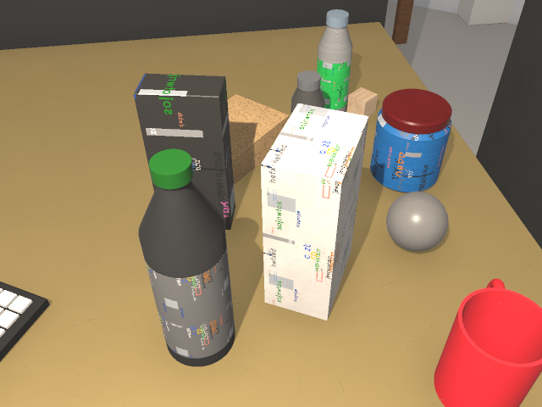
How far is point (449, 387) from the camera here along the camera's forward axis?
448mm

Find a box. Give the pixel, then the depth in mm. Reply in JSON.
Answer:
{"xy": [311, 207], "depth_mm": 437}

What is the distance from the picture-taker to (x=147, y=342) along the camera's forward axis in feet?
1.693

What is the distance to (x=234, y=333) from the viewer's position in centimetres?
51.1

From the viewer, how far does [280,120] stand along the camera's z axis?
0.722 meters

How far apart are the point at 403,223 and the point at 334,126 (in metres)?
0.158

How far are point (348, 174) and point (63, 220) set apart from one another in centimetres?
38.2

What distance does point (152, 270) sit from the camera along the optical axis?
1.362 ft

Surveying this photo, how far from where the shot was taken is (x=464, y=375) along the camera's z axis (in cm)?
42.2

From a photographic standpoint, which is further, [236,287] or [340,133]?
[236,287]

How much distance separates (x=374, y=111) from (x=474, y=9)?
7.645ft

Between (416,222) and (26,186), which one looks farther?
(26,186)

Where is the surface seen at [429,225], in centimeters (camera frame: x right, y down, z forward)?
(16.7, 2.3, 55.5)

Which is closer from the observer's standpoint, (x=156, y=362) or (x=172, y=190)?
(x=172, y=190)

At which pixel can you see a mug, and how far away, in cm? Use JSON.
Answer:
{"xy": [500, 336], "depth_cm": 47.0}

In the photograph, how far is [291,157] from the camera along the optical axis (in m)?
0.431

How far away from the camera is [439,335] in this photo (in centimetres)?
51.8

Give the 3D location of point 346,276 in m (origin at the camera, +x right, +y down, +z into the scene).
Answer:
(0.082, 0.080, 0.574)

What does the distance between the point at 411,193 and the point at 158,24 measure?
64.0cm
